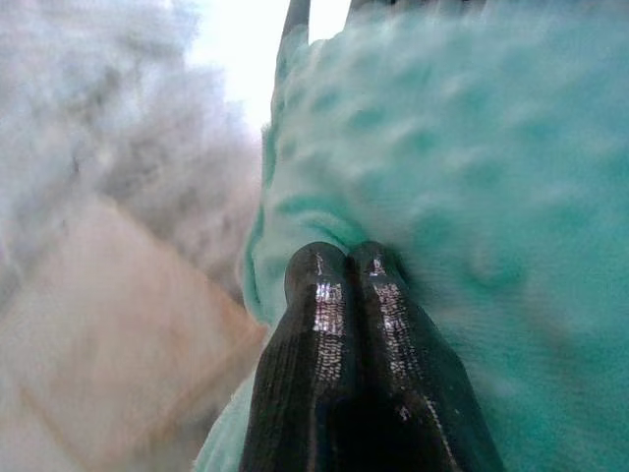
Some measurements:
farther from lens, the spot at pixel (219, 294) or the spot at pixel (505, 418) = The spot at pixel (219, 294).
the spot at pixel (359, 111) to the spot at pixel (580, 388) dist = 9.5 centimeters.
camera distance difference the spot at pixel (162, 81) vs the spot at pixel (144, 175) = 23.4 centimeters.
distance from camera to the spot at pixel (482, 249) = 9.2 centimeters.
